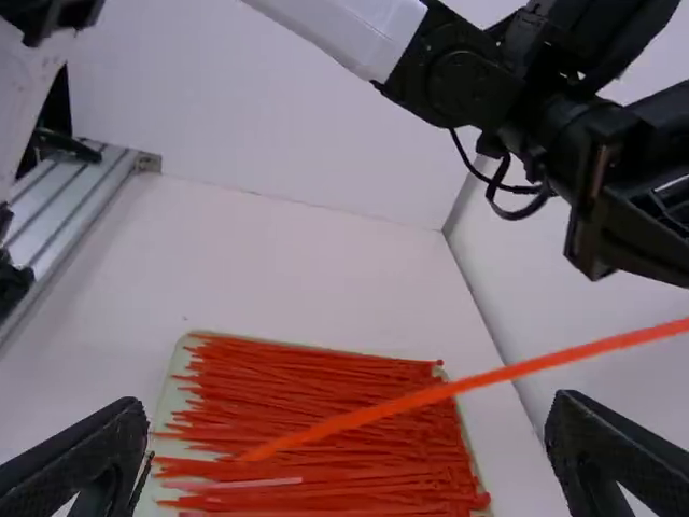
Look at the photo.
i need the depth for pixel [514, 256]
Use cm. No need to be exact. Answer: 74 centimetres
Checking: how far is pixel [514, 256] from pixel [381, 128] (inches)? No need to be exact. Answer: 14 inches
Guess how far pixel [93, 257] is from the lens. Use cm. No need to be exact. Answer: 60 centimetres
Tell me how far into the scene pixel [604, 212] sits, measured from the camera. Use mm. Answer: 210 millimetres
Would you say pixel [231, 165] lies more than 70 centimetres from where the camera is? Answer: yes
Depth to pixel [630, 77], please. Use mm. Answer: 571 millimetres
